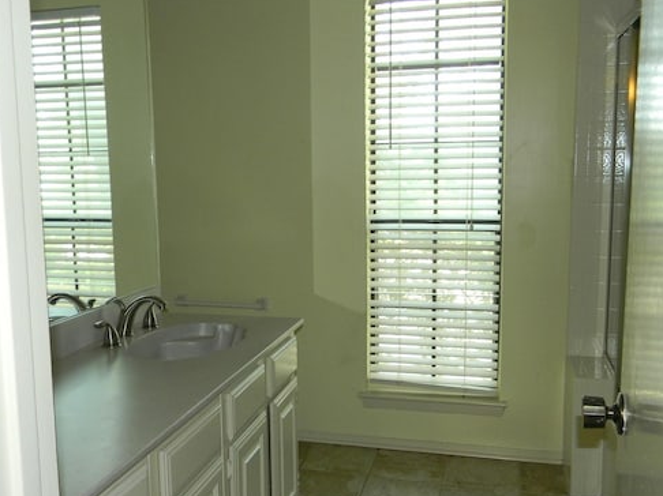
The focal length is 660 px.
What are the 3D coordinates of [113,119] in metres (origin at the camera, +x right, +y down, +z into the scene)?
(-0.87, -0.51, 2.61)

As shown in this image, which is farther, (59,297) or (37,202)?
(59,297)

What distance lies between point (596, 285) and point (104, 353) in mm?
2293

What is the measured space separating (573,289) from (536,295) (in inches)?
7.1

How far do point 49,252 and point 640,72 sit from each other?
6.28ft

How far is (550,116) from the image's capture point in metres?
3.21

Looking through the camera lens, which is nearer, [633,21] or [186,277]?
[633,21]

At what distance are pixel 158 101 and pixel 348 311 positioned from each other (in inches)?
61.4

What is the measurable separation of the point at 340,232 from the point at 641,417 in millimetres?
2536

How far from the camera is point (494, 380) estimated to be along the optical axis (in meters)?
3.47

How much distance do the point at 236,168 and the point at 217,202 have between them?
22 cm

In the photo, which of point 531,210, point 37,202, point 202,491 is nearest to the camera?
point 37,202

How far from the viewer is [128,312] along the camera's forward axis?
2.49m

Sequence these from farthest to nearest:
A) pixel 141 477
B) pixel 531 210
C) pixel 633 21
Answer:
1. pixel 531 210
2. pixel 633 21
3. pixel 141 477

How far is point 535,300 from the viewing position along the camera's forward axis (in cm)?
335

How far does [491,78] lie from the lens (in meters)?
3.28

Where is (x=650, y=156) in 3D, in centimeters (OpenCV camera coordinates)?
(50, -14, 104)

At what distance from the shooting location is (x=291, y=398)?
265 cm

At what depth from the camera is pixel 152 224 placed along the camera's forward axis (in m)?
2.90

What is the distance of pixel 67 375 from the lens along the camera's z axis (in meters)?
2.06

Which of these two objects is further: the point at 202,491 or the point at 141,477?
the point at 202,491

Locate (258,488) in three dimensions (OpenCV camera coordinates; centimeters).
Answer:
(-26, 85, 232)

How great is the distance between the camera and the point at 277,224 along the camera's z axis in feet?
11.8
